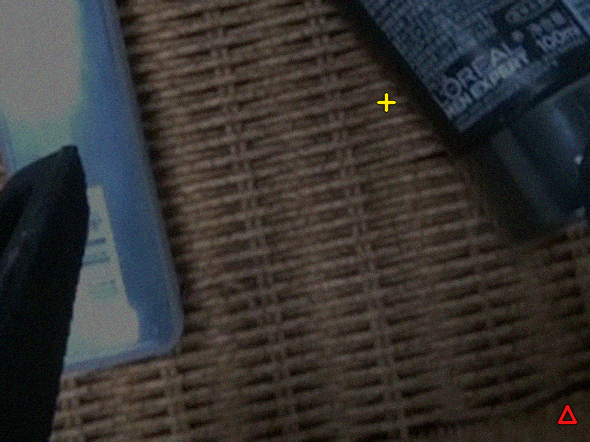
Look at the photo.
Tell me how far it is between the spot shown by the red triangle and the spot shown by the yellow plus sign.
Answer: approximately 97 millimetres
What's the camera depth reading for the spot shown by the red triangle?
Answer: approximately 208 millimetres
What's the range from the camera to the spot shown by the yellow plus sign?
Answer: approximately 207 millimetres
